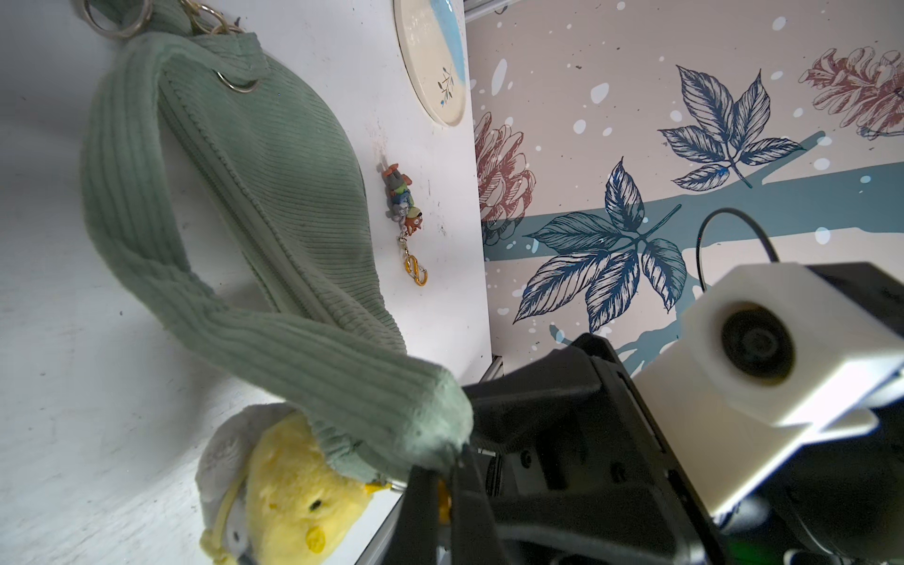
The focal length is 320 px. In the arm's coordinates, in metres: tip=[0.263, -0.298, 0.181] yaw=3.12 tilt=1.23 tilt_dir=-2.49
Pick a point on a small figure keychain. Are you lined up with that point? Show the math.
Small figure keychain: pixel (406, 213)
Going straight down, the gripper lands at: (149, 402)
Offset right in the picture ≈ 0.214 m
Offset up in the picture ≈ 0.163 m
Picture right, in the arm's axes = (cos(yaw), sin(yaw)) = (cos(3.12), sin(3.12)) = (-1.000, 0.022)
Picture up, in the arm's axes = (-sin(yaw), cos(yaw)) = (-0.022, -1.000)
Move = offset right * picture right + offset up * picture up = 0.214 * (-1.000, 0.022) + 0.163 * (-0.022, -1.000) = (-0.218, -0.158) m
Goal = tip + move = (0.263, -0.298) + (-0.218, -0.158) = (0.045, -0.456) m
Length of the move = sqrt((-0.218)^2 + (-0.158)^2) = 0.269 m
Lined up (within 0.02 m)? 0.269 >= 0.02, so no
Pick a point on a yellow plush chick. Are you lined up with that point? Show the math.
Yellow plush chick: pixel (306, 504)
Going straight down, the gripper lands at: (149, 402)
Offset right in the picture ≈ 0.012 m
Offset up in the picture ≈ -0.031 m
Picture right, in the arm's axes = (cos(yaw), sin(yaw)) = (cos(3.12), sin(3.12)) = (-1.000, 0.022)
Picture up, in the arm's axes = (-sin(yaw), cos(yaw)) = (-0.022, -1.000)
Move = offset right * picture right + offset up * picture up = 0.012 * (-1.000, 0.022) + (-0.031) * (-0.022, -1.000) = (-0.011, 0.031) m
Goal = tip + move = (0.263, -0.298) + (-0.011, 0.031) = (0.252, -0.267) m
Length of the move = sqrt((-0.011)^2 + 0.031^2) = 0.033 m
Lined up (within 0.02 m)? 0.033 >= 0.02, so no
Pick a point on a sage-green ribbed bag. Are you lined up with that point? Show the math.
Sage-green ribbed bag: pixel (265, 142)
Going straight down, the gripper lands at: (149, 402)
Offset right in the picture ≈ 0.037 m
Offset up in the picture ≈ 0.153 m
Picture right, in the arm's axes = (cos(yaw), sin(yaw)) = (cos(3.12), sin(3.12)) = (-1.000, 0.022)
Picture up, in the arm's axes = (-sin(yaw), cos(yaw)) = (-0.022, -1.000)
Move = offset right * picture right + offset up * picture up = 0.037 * (-1.000, 0.022) + 0.153 * (-0.022, -1.000) = (-0.040, -0.152) m
Goal = tip + move = (0.263, -0.298) + (-0.040, -0.152) = (0.223, -0.450) m
Length of the move = sqrt((-0.040)^2 + (-0.152)^2) = 0.157 m
Lined up (within 0.02 m)? 0.157 >= 0.02, so no
